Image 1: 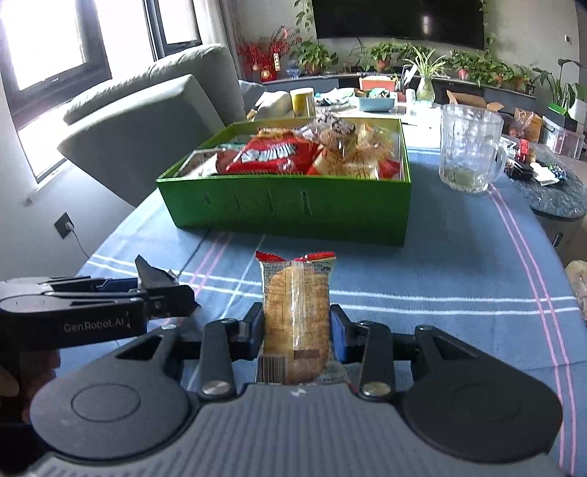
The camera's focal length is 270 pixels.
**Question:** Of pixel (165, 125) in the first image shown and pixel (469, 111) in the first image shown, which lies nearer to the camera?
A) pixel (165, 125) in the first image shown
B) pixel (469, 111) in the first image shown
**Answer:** B

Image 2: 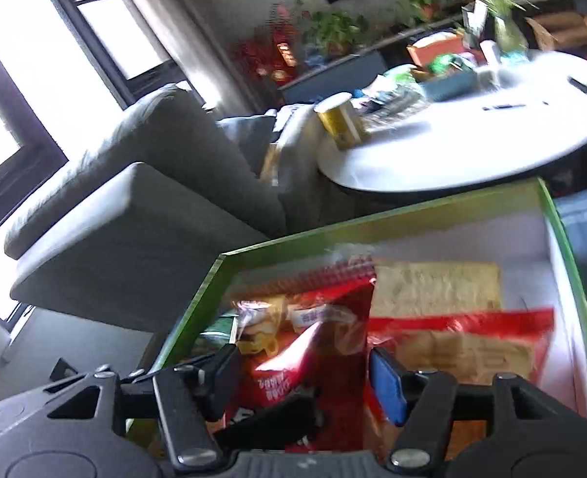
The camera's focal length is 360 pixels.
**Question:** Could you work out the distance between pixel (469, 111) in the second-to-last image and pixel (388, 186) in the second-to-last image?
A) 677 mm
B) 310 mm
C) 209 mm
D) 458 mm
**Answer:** C

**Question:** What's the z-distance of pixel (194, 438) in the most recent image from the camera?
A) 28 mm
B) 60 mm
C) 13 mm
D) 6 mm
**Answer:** B

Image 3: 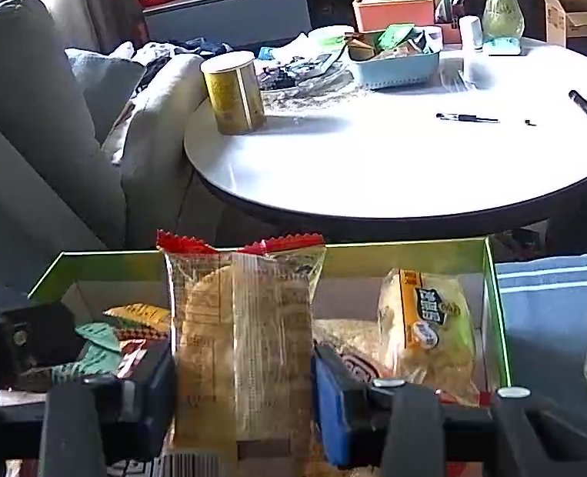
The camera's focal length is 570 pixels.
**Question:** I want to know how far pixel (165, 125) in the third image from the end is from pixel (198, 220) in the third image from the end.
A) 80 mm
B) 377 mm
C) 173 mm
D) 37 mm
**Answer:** B

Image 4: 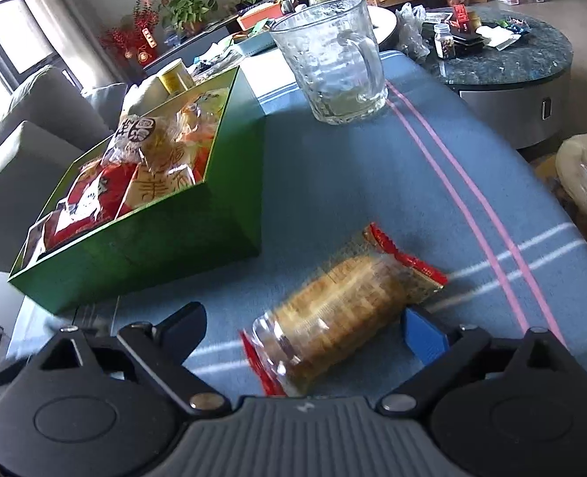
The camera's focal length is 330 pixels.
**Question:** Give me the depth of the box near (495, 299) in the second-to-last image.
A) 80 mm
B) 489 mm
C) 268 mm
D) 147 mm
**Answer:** C

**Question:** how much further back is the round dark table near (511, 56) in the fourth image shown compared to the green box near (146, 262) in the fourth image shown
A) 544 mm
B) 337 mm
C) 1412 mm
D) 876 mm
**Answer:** B

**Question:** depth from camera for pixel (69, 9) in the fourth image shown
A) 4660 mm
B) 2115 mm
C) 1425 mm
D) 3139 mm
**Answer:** C

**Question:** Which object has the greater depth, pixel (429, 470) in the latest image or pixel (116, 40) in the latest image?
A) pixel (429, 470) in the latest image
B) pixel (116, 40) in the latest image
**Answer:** B

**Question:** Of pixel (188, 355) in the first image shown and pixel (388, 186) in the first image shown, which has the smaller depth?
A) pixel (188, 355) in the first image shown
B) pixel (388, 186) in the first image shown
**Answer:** A

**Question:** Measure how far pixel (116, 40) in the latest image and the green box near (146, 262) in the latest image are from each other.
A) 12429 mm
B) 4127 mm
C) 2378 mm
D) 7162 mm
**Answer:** C

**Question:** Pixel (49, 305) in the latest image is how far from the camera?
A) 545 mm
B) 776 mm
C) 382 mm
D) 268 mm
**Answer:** D

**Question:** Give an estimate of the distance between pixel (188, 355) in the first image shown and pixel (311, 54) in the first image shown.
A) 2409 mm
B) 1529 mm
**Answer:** A

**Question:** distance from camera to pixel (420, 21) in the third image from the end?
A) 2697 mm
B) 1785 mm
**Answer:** B

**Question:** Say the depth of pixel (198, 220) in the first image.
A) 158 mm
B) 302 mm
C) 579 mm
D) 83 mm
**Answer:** B

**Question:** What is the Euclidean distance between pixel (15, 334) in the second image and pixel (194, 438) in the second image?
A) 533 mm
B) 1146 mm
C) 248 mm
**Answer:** B

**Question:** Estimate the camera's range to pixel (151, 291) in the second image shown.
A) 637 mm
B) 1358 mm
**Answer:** A

